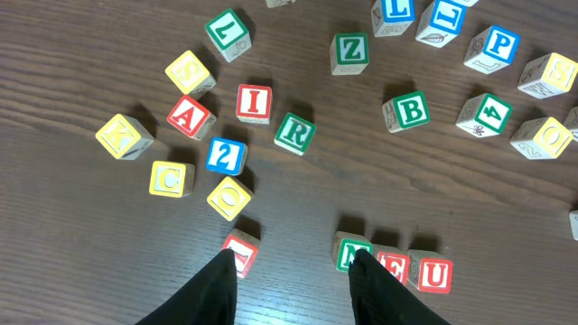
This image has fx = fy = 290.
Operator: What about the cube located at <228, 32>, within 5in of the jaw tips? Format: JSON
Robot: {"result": false}
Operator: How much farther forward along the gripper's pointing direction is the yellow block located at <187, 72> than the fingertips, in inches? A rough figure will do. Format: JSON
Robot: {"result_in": 8}
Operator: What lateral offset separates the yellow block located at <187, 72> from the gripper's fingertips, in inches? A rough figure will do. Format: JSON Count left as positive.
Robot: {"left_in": 4}
